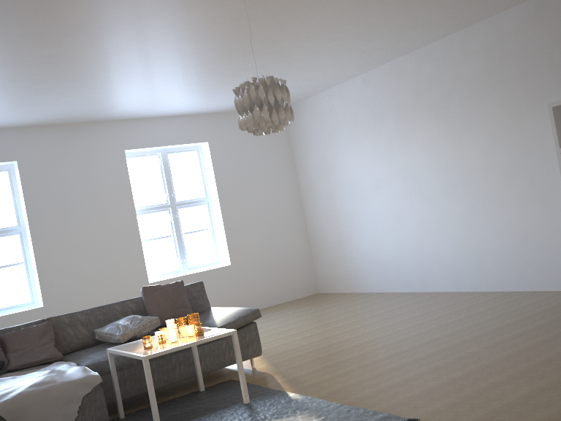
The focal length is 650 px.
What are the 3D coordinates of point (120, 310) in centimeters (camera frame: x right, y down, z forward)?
(-139, 87, 561)

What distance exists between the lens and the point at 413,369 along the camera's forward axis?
4461mm

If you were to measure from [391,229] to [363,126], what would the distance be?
136 cm

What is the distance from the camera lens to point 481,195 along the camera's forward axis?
6.93 meters

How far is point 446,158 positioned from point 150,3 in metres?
4.02

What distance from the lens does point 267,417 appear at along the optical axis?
396 centimetres

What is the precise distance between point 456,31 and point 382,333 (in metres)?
3.30

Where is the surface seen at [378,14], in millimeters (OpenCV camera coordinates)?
(855, -1713, 5695)

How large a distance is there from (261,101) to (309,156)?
537 centimetres

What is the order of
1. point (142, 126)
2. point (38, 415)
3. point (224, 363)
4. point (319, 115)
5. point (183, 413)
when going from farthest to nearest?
point (319, 115) → point (142, 126) → point (224, 363) → point (183, 413) → point (38, 415)

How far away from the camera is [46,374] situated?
4.30m

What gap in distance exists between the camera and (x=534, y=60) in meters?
6.19

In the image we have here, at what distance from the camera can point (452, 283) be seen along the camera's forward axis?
24.4ft

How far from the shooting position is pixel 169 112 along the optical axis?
27.4 ft

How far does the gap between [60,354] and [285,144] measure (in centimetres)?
534

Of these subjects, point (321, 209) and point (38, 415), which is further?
point (321, 209)

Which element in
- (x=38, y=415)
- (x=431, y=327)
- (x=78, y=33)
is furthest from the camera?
(x=431, y=327)

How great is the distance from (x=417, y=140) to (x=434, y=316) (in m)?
2.29

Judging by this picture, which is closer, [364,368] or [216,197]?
[364,368]

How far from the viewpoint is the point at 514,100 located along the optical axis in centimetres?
643

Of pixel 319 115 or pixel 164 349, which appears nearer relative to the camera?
pixel 164 349

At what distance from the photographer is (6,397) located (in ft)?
12.8

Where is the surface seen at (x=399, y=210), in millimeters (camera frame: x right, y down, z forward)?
(1460, 5, 7976)
